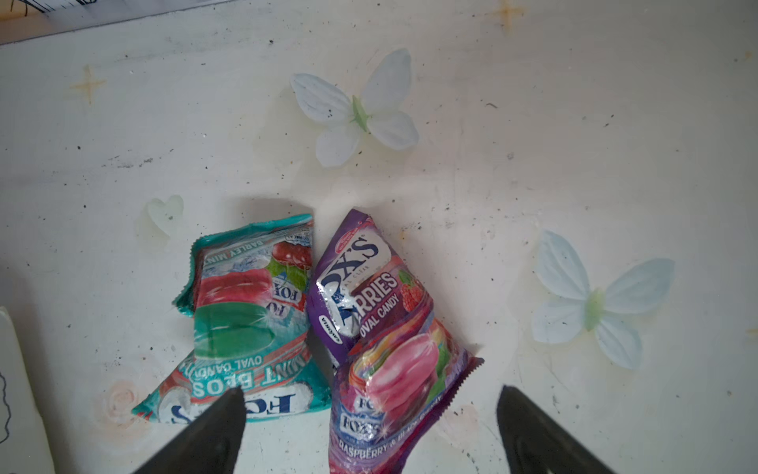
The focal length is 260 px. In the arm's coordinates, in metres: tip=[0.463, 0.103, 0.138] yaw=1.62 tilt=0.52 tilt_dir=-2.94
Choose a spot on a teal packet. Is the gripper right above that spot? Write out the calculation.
Teal packet: at (246, 324)
Spot straight below the gripper: (375, 358)
Gap right in the picture ≈ -0.082 m
Gap up in the picture ≈ 0.012 m
Picture right, in the arm's axes = (cos(yaw), sin(yaw)) = (cos(1.62), sin(1.62)) = (-0.049, 0.999)
Picture up, in the arm's axes = (-sin(yaw), cos(yaw)) = (-0.999, -0.049)
Move = gap right * picture right + gap up * picture up = -0.082 * (-0.049, 0.999) + 0.012 * (-0.999, -0.049) = (-0.008, -0.083) m
Target = tip + move = (0.463, 0.103) + (-0.008, -0.083) = (0.455, 0.020) m
Length of the move = sqrt((-0.008)^2 + (-0.083)^2) = 0.083 m
Lined up (within 0.02 m)? 0.083 >= 0.02, so no
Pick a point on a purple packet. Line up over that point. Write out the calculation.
Purple packet: at (385, 328)
Spot straight below the gripper: (375, 358)
Gap right in the picture ≈ 0.005 m
Gap up in the picture ≈ 0.013 m
Picture right, in the arm's axes = (cos(yaw), sin(yaw)) = (cos(1.62), sin(1.62)) = (-0.049, 0.999)
Picture up, in the arm's axes = (-sin(yaw), cos(yaw)) = (-0.999, -0.049)
Move = gap right * picture right + gap up * picture up = 0.005 * (-0.049, 0.999) + 0.013 * (-0.999, -0.049) = (-0.013, 0.004) m
Target = tip + move = (0.463, 0.103) + (-0.013, 0.004) = (0.450, 0.107) m
Length of the move = sqrt((-0.013)^2 + 0.004^2) = 0.014 m
Lined up already (within 0.02 m)? 0.014 < 0.02, so yes
